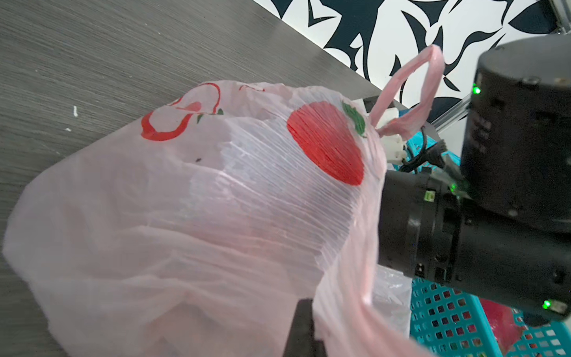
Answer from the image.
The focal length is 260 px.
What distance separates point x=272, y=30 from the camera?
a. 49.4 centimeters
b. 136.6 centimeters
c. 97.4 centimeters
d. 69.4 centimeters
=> a
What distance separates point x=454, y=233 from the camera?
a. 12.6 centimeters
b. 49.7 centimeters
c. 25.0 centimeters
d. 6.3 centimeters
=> a
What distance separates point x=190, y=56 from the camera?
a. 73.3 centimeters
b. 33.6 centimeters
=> b
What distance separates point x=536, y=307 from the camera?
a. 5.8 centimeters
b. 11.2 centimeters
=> b
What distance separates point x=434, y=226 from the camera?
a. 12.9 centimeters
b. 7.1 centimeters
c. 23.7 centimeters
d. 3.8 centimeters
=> a
